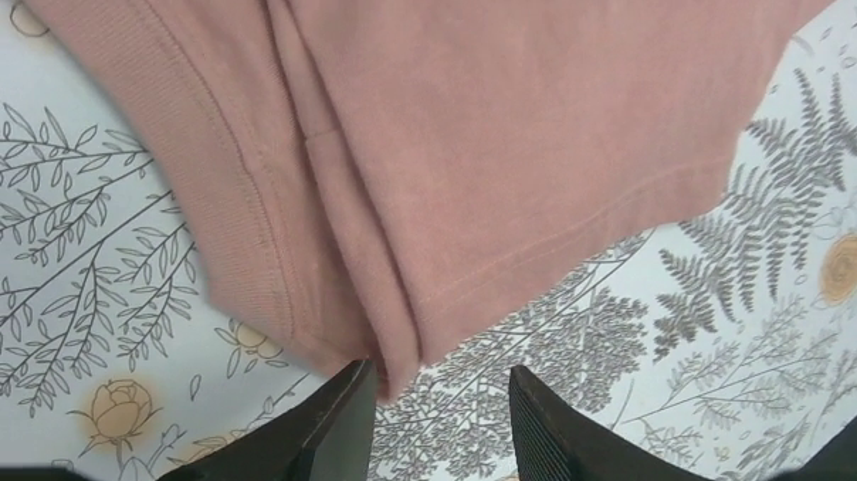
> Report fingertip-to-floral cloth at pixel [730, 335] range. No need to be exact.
I'd put it at 8 inches.
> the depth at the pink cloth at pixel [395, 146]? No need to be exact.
It's about 6 inches away.
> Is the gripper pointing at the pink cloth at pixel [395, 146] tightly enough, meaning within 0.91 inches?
No.
